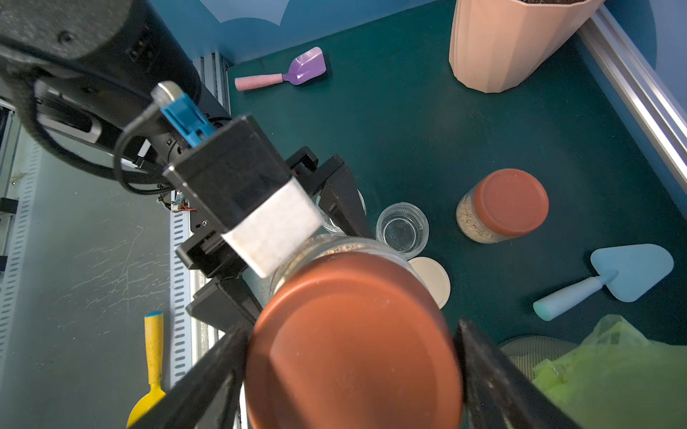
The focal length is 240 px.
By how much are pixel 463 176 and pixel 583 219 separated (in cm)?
19.2

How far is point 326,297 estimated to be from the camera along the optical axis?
0.253 ft

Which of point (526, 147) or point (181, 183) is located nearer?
point (181, 183)

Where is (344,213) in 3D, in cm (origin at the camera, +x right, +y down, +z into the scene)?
(0.0, 0.8, 16.6)

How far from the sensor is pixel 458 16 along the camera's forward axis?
388 millimetres

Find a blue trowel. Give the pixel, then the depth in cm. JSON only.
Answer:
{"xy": [628, 274], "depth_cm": 36.2}

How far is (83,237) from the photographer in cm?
50.4

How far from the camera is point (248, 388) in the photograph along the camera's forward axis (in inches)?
3.19

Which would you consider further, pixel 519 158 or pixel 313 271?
pixel 519 158

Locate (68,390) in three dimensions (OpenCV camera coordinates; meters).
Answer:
(-0.483, 0.312, 0.423)

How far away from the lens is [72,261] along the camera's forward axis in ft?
1.61

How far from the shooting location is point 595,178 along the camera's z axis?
1.331 feet

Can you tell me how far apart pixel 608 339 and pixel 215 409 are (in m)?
0.31

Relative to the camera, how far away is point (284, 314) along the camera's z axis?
0.258 feet

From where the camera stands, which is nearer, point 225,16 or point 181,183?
point 181,183

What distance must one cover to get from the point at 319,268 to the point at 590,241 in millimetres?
503

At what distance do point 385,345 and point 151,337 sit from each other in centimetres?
49.8

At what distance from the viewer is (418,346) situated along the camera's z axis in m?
0.08

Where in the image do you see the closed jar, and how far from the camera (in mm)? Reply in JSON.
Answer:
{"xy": [505, 206], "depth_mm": 307}
